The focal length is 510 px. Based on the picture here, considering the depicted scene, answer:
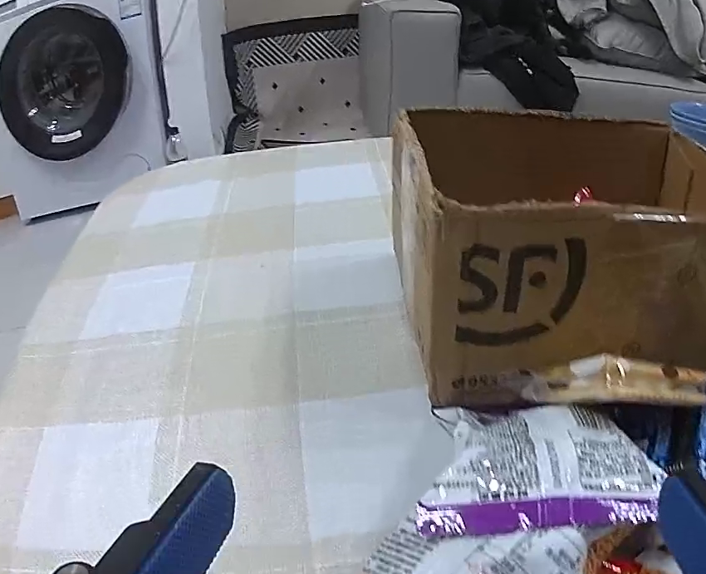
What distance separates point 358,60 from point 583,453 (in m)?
2.365

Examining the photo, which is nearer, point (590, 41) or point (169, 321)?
point (169, 321)

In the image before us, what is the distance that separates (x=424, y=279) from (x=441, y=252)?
0.124ft

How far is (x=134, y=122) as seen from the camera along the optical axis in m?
1.871

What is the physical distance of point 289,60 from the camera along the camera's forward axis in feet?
7.507

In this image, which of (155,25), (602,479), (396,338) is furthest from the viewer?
(155,25)

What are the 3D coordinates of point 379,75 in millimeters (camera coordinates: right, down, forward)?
(74, -806, 1849)

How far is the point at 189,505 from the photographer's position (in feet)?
0.312

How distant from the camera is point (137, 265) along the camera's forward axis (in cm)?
47.9

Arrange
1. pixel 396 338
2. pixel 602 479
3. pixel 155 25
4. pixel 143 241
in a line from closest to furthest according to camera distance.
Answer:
pixel 602 479 → pixel 396 338 → pixel 143 241 → pixel 155 25

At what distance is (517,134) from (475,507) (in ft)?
0.980

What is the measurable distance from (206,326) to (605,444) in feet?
0.977

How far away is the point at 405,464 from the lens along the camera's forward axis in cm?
27.8

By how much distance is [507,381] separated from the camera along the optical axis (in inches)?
11.18

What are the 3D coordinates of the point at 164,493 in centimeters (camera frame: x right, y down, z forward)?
(-11.4, 11.5, 27.0)

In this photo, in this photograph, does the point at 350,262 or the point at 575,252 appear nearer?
the point at 575,252

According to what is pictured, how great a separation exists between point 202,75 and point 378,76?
68.8cm

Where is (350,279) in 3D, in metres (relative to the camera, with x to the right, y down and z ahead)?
(-0.002, -0.006, 0.429)

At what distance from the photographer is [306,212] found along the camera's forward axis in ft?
1.755

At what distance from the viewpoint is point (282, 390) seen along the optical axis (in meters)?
0.333

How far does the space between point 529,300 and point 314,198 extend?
0.353 metres

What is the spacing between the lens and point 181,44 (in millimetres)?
1749
